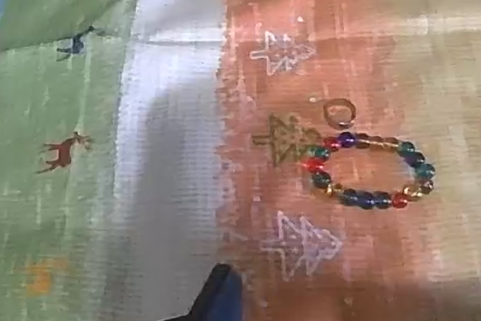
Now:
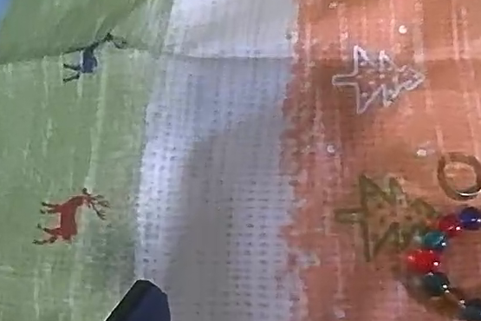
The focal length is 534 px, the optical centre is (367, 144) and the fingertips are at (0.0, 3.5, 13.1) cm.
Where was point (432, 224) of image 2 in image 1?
[319, 144]
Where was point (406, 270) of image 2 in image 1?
[301, 172]
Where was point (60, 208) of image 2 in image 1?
[57, 146]
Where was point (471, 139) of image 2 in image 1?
[347, 89]
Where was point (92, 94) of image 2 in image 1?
[79, 68]
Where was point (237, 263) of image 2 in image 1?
[187, 170]
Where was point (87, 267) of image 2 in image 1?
[79, 184]
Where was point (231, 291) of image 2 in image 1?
[183, 187]
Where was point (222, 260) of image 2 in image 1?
[176, 169]
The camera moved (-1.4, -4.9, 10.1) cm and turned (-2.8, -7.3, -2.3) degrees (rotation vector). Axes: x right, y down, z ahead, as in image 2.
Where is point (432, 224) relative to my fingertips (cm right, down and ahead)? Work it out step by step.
Same point in image 1: (319, 144)
Lens distortion: small
With the camera's turn undone = (319, 144) rotated by (2.8, 7.3, 2.3) degrees = (388, 117)
Parallax in y = 117 − 224 = -107 px
Pixels from centre = 117 − 144 = -27 px
Depth = (focal length × move down − pixels from centre × move ahead) ÷ parallax = (534 × (-4.9) − (-27) × 10.1) ÷ (-107) = (-2616.6 − (-272.7)) ÷ (-107) = -2343.9 ÷ (-107) = 21.9 cm
Right of the camera = (x − centre x) × depth ÷ focal length = (432 − 367) × 21.9 ÷ 534 = 2.7 cm
Down from the camera = (y − centre y) × depth ÷ focal length = (224 − 144) × 21.9 ÷ 534 = 3.3 cm
Offset = (right, down, depth) − fingertips = (2.7, 3.3, 21.9) − (0.0, 3.5, 13.1) = (2.7, -0.2, 8.8) cm
Would closing now pinch that exact spot? no
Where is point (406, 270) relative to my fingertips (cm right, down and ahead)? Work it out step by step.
Same point in image 1: (301, 172)
Lens distortion: small
With the camera's turn undone = (301, 172) rotated by (2.8, 7.3, 2.3) degrees = (369, 144)
Parallax in y = 144 − 270 = -126 px
Pixels from centre = 144 − 144 = 0 px
Depth = (focal length × move down − pixels from centre × move ahead) ÷ parallax = (534 × (-4.9) − 0 × 10.1) ÷ (-126) = (-2616.6 − 0) ÷ (-126) = -2616.6 ÷ (-126) = 20.8 cm
Right of the camera = (x − centre x) × depth ÷ focal length = (406 − 367) × 20.8 ÷ 534 = 1.5 cm
Down from the camera = (y − centre y) × depth ÷ focal length = (270 − 144) × 20.8 ÷ 534 = 4.9 cm
Offset = (right, down, depth) − fingertips = (1.5, 4.9, 20.8) − (0.0, 3.5, 13.1) = (1.5, 1.4, 7.7) cm
Would closing now pinch that exact spot? no
